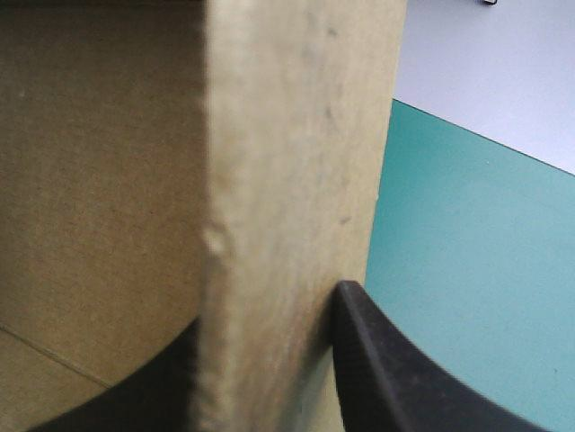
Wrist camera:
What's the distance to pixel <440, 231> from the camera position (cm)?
Somewhere near 50.0 cm.
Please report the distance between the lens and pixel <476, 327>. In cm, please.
The camera is 43.8 cm from pixel <476, 327>.
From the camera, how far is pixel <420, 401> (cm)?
6.7 cm, roughly.
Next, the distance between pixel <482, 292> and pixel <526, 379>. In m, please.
Estimated: 0.087 m.
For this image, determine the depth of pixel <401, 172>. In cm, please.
Approximately 55.0 cm.
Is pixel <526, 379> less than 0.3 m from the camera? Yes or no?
no
